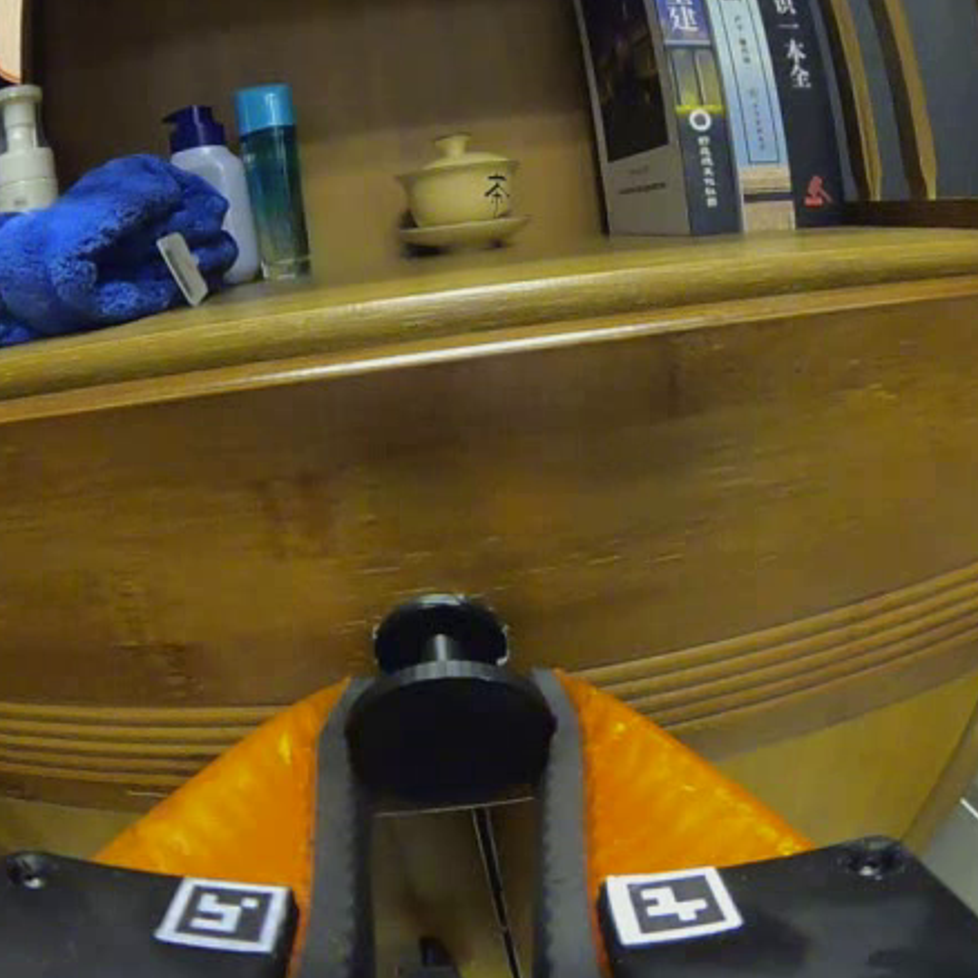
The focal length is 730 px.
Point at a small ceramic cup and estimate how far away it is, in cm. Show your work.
Location: (461, 190)
Endpoints: (405, 185), (514, 171)
Size in pixels = √((514 - 405)² + (185 - 171)²) = 110 px
Real size ≈ 7.4 cm
Distance = focal length × real size / size in pixels = 730 × 7.4 / 110 = 49.1 cm
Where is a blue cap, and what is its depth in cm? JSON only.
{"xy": [262, 101], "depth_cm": 43.8}
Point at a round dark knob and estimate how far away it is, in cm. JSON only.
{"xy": [449, 722], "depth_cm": 11.7}
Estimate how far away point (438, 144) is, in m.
0.485
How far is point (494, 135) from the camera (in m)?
0.550
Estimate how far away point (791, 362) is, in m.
0.158
